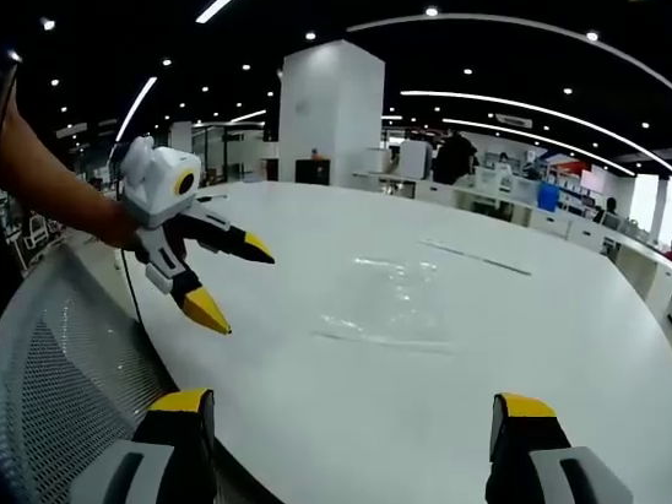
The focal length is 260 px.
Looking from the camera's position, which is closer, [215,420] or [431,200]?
[215,420]

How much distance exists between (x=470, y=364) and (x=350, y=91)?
304.0 cm

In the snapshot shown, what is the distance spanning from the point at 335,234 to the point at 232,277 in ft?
0.988

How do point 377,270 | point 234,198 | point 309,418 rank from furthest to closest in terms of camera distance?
1. point 234,198
2. point 377,270
3. point 309,418

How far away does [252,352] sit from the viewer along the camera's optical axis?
0.255 meters

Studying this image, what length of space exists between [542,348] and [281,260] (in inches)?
18.19

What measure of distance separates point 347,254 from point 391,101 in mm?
5704

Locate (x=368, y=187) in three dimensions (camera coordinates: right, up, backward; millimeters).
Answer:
(370, 759, -2939)

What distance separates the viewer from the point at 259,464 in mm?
137

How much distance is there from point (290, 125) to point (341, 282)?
119.36 inches

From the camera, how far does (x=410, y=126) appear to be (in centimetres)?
511.9

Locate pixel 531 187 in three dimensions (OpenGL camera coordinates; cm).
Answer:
(194.0, 69.9, -200.7)

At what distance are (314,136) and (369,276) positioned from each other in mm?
2712

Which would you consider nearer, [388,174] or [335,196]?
[335,196]

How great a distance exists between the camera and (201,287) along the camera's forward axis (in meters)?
0.208

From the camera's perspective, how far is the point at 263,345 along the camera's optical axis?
0.268 metres

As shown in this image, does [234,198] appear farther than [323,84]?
No

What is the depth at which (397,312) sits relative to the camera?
33.7 centimetres

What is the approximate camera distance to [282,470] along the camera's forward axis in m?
0.135

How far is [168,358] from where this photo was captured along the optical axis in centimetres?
22.8

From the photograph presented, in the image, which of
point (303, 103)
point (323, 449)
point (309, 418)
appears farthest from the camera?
point (303, 103)

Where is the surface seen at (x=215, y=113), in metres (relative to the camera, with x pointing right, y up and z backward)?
(-2.930, 3.373, -5.132)

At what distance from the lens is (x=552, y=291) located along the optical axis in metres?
0.390
